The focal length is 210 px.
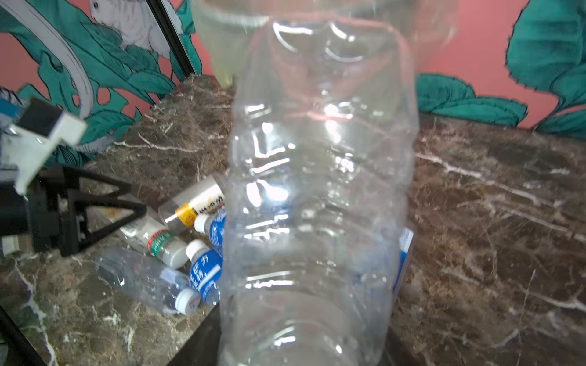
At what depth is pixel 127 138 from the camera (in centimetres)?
58.8

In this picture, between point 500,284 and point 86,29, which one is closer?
point 500,284

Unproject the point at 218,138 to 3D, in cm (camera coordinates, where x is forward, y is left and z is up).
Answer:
(53.5, 18.7, 12.3)

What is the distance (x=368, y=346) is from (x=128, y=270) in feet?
1.268

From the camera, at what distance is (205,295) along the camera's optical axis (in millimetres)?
279

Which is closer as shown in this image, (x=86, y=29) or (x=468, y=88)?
(x=468, y=88)

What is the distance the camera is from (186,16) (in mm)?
633

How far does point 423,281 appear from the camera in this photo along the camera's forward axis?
0.993 ft

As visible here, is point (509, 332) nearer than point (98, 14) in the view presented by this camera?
Yes

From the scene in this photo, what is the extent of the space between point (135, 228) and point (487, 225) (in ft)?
1.921

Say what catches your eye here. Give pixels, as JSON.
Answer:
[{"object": "large clear plastic bottle", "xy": [317, 190]}]

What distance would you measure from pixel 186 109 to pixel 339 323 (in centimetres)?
70.6

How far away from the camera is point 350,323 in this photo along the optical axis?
72 millimetres

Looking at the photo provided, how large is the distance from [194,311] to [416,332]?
0.320 m

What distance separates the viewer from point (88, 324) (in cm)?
33.1

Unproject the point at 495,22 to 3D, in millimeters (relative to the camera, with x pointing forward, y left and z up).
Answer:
(369, -368, 281)

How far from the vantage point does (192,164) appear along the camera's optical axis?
0.497 m

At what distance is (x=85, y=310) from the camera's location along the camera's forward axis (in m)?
0.342
